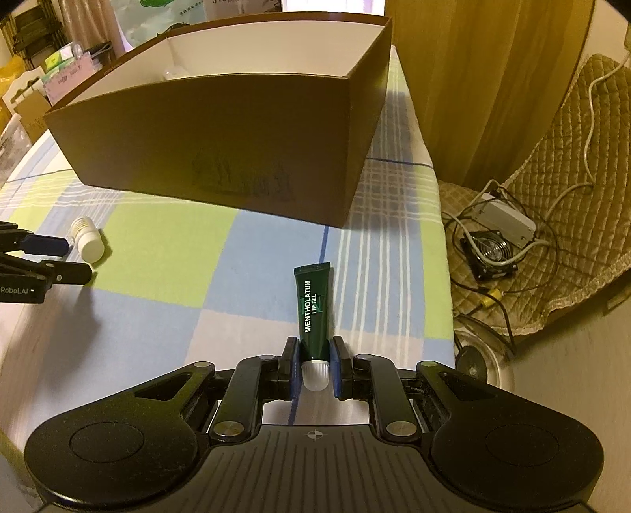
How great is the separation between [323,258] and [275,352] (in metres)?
0.074

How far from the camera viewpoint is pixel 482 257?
0.506 m

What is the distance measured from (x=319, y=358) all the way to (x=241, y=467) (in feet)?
0.323

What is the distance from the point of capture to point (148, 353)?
17.1 centimetres

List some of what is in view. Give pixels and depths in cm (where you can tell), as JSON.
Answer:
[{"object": "dark green lip gel tube", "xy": [313, 306], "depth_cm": 17.1}, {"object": "quilted cover", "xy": [571, 220]}, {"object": "brown open box", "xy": [221, 150], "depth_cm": 18.2}, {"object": "small fan", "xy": [491, 250], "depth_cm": 54.8}]

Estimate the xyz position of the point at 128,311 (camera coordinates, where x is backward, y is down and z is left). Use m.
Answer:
(-0.188, 0.029, 0.139)

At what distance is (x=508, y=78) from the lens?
47.1 centimetres

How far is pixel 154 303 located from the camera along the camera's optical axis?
0.192 m

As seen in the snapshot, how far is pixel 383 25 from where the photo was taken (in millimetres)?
243

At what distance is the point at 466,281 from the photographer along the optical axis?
0.549 meters

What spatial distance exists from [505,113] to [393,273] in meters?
0.696

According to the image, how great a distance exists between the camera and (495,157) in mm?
678

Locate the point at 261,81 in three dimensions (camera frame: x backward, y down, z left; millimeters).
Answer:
(-130, -101, 28)

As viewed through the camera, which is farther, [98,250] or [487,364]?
[487,364]

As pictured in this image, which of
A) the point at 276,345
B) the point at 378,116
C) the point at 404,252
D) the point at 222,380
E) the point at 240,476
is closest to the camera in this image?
the point at 240,476

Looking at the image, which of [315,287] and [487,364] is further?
[487,364]

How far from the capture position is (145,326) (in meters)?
0.182

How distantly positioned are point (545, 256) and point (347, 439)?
678 millimetres
